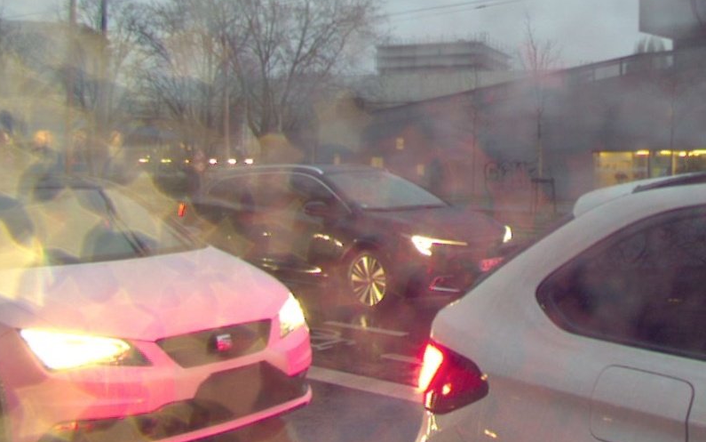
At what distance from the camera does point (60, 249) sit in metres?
6.33

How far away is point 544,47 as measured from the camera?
25.1m

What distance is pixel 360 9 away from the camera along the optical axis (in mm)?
77149

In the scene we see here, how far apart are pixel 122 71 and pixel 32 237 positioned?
6310 cm

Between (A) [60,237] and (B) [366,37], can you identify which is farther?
(B) [366,37]

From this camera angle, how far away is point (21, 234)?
7.10 meters

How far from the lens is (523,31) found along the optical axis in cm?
2505

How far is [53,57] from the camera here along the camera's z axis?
7257 centimetres

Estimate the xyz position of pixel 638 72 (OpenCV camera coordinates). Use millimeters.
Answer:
(14561, -7312, 43353)

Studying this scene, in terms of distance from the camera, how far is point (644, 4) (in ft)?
141

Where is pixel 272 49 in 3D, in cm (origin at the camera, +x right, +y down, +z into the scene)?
(-637, -1343, 7192)

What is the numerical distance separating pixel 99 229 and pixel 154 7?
60.3 meters

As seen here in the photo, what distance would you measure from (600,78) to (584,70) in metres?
1.24

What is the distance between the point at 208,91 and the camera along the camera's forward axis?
67.0 metres

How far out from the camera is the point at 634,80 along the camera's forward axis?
43.7 m

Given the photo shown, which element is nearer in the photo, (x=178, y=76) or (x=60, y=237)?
(x=60, y=237)

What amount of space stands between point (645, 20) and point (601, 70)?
11.2ft

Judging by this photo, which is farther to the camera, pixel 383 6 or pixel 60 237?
pixel 383 6

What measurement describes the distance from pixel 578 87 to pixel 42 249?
141 ft

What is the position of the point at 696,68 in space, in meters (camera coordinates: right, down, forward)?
(16.63, -7.15, 40.85)

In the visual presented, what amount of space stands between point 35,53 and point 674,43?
1994 inches
